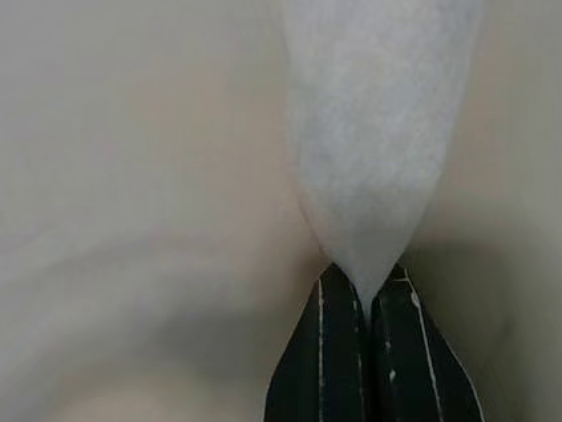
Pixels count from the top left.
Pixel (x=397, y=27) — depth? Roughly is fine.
Pixel (x=397, y=27) sits about 80 mm away.
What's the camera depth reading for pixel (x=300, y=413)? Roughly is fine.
The depth is 68 mm.
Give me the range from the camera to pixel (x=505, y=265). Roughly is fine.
I'd say 89 mm.
